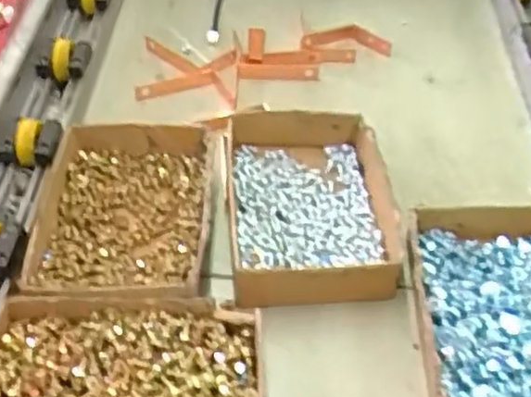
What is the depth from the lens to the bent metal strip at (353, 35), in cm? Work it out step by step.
Opposite edges: (302, 36), (391, 44)
Real span across the line of sight ≈ 11.0 cm
Span in pixels = sqrt((391 - 302)^2 + (44 - 36)^2) = 89 px
Focal length ≈ 700 px
Depth = focal length * real span / span in pixels = 700 * 11.0 / 89 = 86.5 cm
